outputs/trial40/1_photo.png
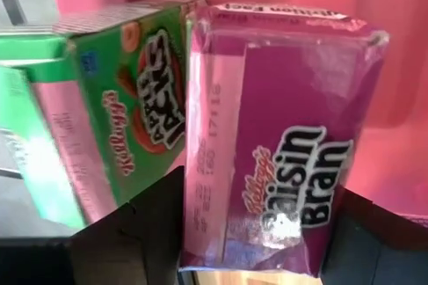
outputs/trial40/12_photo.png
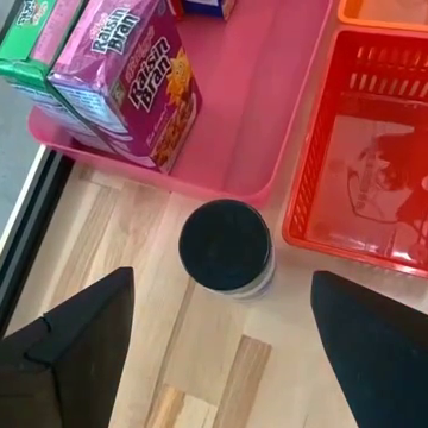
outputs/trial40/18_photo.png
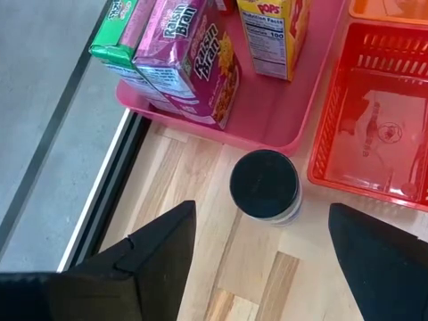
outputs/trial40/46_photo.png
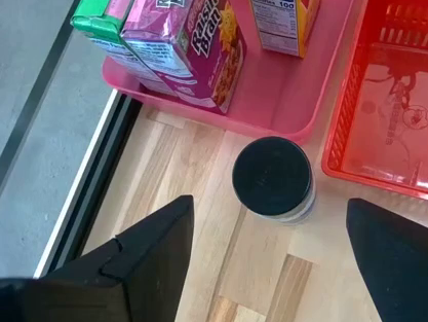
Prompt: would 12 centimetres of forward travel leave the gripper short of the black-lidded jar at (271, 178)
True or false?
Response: false

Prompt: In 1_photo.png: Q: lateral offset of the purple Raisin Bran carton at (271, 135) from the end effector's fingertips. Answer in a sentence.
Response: With respect to the gripper tips, the lateral displacement of the purple Raisin Bran carton at (271, 135) is 0.3 centimetres to the right.

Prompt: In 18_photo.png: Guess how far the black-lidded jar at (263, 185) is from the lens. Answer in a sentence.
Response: Relative to the camera, the black-lidded jar at (263, 185) sits at a depth of 18.2 centimetres.

